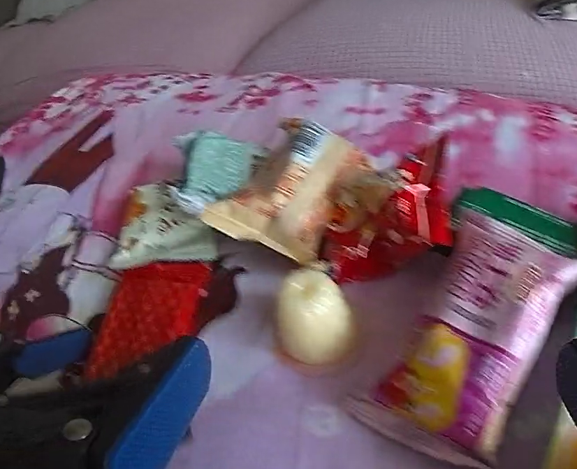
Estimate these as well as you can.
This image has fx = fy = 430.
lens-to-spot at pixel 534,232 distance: 18.3 cm
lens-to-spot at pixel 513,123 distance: 27.0 cm
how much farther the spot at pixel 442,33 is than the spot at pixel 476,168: 13.4 cm
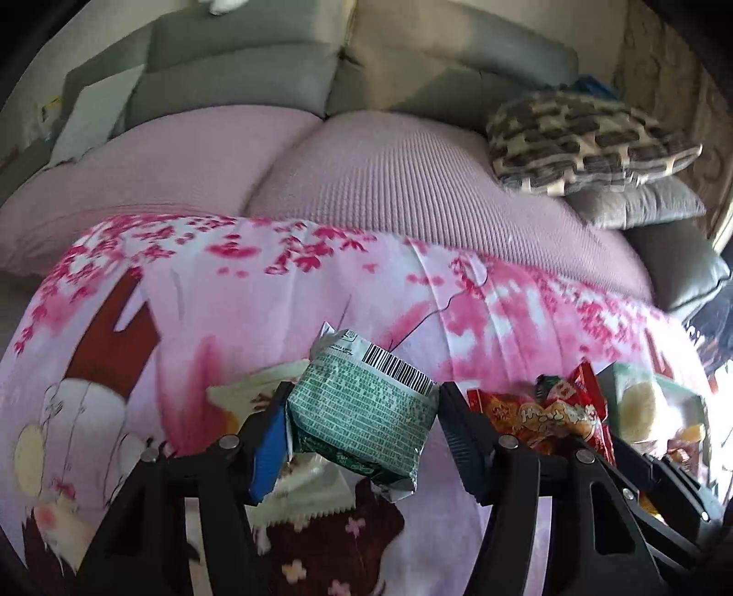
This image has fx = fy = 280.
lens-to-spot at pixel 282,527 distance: 11.1 cm
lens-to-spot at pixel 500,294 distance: 23.1 cm
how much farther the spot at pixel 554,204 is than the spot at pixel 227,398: 21.5 cm
